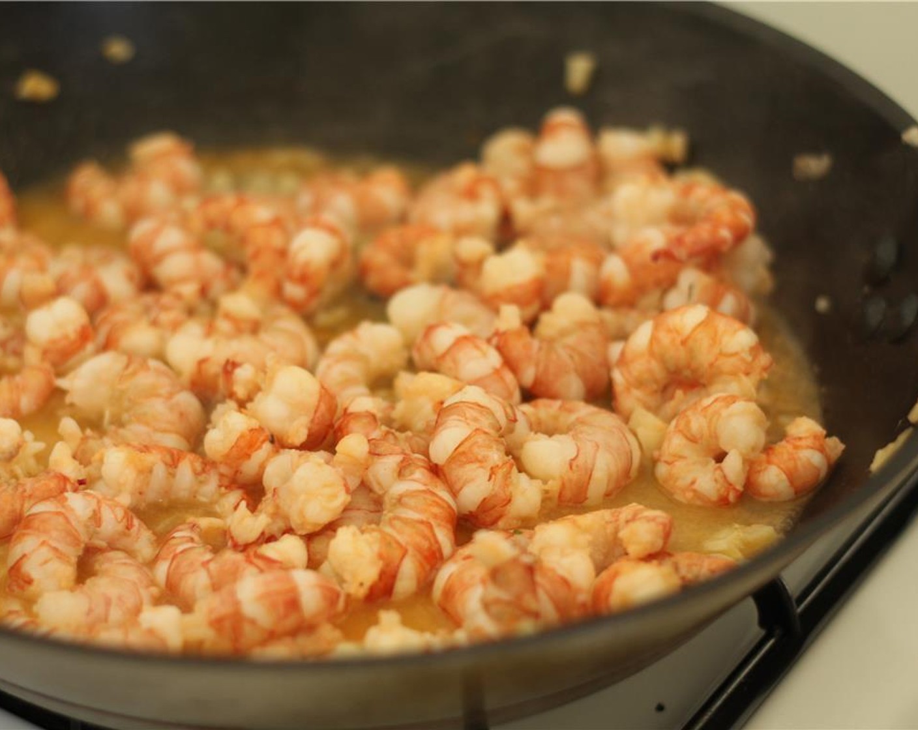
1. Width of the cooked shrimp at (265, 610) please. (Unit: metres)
0.016 metres.
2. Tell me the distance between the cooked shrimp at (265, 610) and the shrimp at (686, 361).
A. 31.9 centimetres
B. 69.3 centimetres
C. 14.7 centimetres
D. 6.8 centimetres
C
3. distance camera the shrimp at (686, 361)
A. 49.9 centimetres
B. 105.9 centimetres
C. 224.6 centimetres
A
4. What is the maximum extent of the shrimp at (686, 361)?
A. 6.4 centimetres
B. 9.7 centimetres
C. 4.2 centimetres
C
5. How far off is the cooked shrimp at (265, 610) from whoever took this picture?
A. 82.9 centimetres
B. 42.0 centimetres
B
